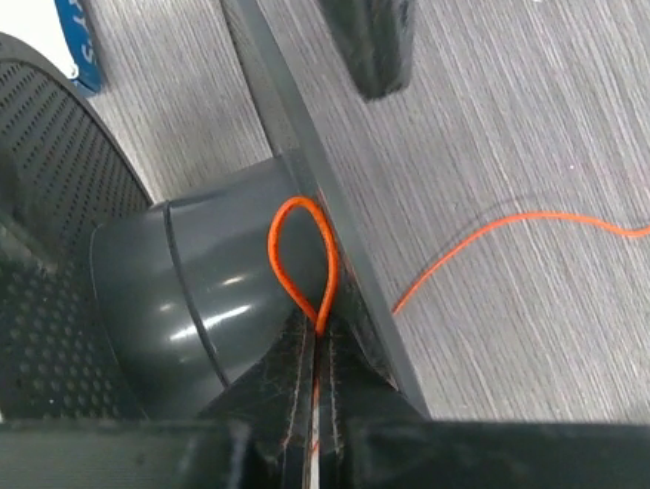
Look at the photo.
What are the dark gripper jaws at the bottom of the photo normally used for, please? Gripping and holding objects
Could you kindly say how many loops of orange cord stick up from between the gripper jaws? One loop
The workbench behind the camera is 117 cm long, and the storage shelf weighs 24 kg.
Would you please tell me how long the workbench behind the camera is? The workbench behind the camera is 117 cm long.
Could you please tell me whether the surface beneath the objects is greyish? Yes, it is.
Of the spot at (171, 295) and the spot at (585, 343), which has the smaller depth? the spot at (171, 295)
